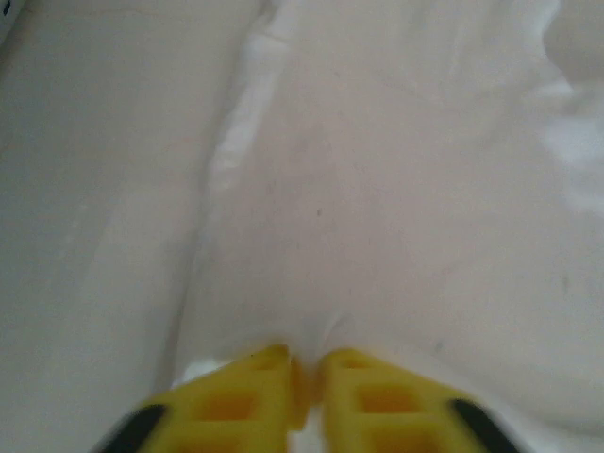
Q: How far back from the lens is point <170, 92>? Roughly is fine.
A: Around 7 inches.
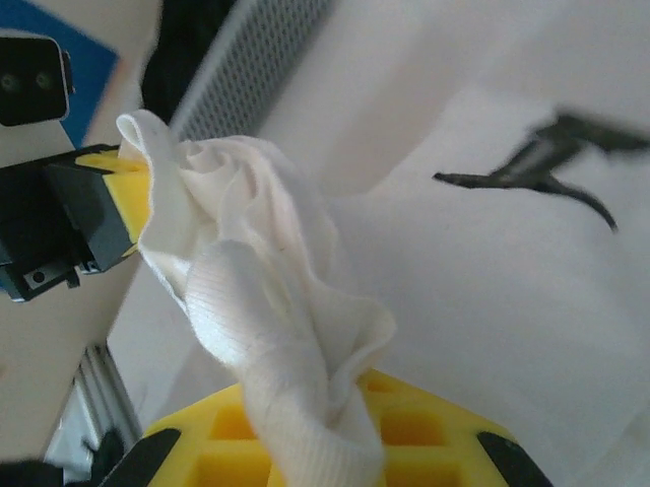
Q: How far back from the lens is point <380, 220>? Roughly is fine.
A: Around 13 inches.
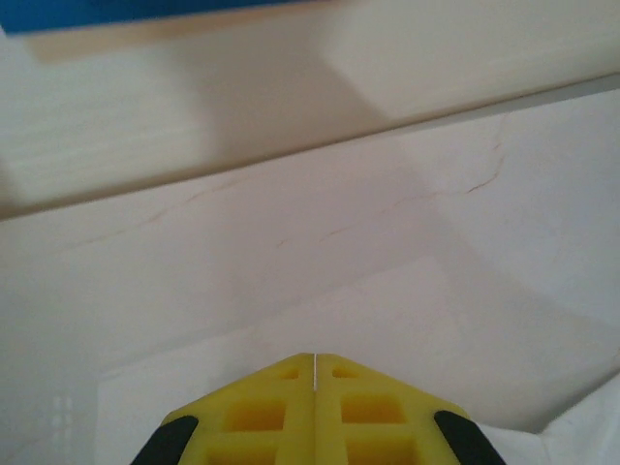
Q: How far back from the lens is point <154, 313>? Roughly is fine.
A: Around 9 inches.
